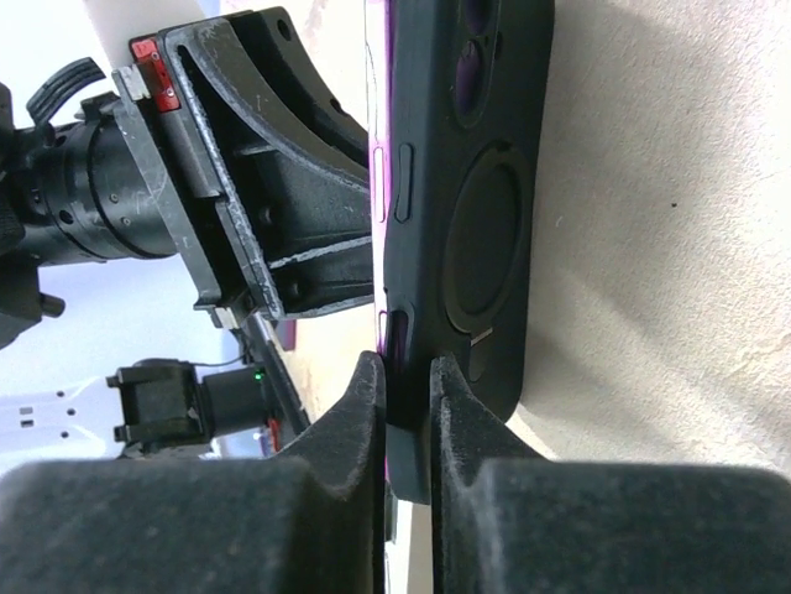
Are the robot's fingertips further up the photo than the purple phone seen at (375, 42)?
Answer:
no
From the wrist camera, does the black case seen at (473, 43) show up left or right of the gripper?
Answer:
right
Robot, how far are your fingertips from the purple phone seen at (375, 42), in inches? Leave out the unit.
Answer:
3.2
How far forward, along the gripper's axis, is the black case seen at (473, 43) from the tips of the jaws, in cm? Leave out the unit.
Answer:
4.8
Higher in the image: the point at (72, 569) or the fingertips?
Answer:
the fingertips
